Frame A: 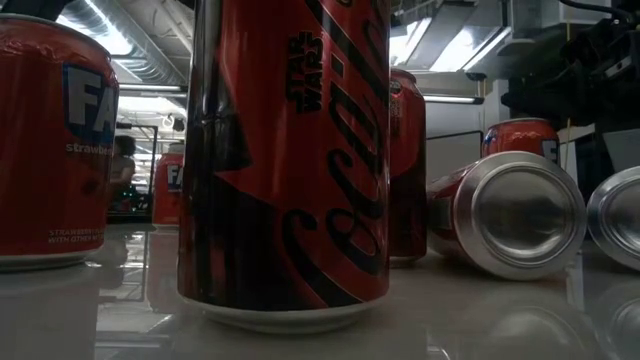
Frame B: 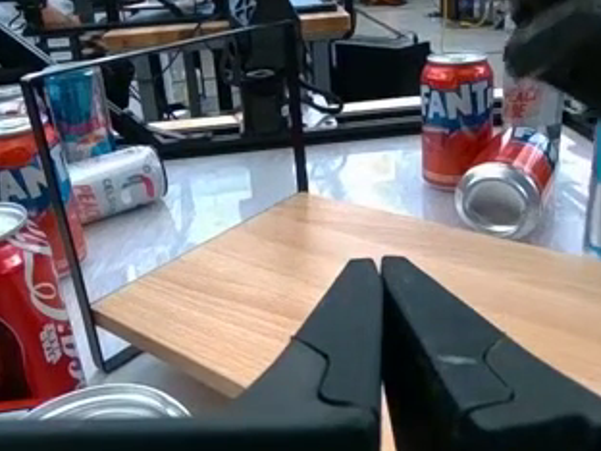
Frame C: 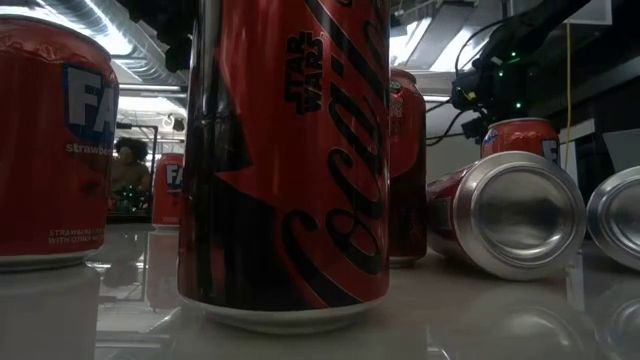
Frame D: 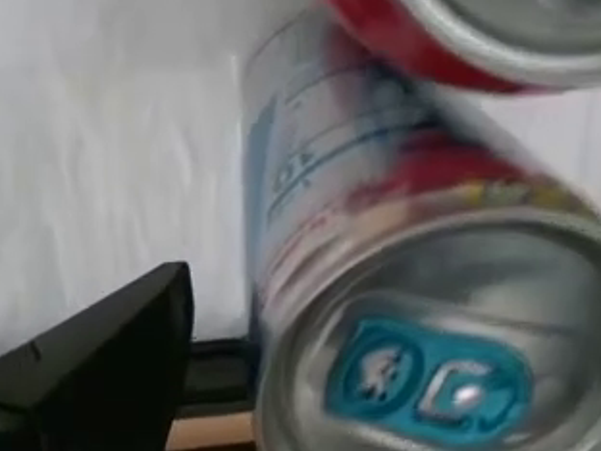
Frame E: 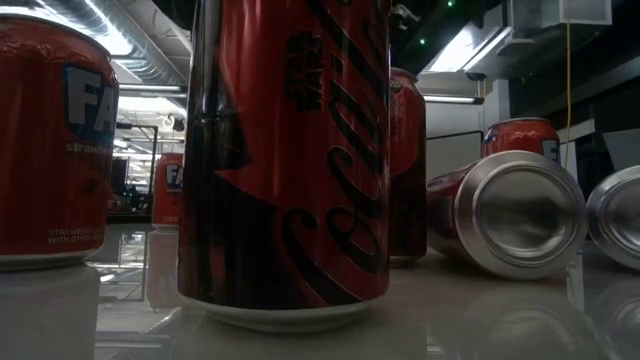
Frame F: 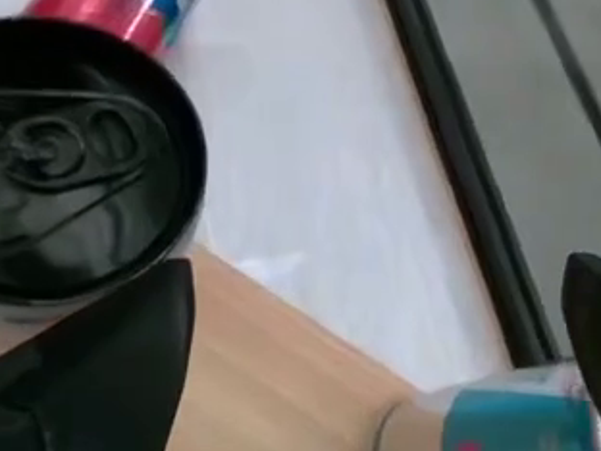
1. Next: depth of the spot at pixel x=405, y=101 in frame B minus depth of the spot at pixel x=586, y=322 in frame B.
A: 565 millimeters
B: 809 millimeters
A: 565 millimeters
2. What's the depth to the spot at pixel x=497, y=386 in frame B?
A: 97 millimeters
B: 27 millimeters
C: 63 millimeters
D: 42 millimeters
C: 63 millimeters
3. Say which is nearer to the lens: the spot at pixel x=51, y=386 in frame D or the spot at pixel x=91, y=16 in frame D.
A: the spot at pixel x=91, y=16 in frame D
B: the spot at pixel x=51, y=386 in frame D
B: the spot at pixel x=51, y=386 in frame D
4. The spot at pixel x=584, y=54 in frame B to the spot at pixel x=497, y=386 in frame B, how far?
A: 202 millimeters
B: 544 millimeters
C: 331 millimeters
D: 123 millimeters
C: 331 millimeters
